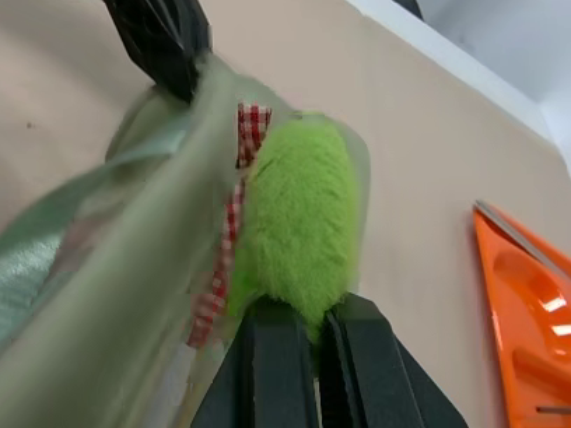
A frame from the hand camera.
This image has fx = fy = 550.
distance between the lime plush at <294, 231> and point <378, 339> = 26 millimetres
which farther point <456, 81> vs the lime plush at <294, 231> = Point <456, 81>
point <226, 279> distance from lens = 134 millimetres
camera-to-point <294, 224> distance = 96 millimetres
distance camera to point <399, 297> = 426 millimetres
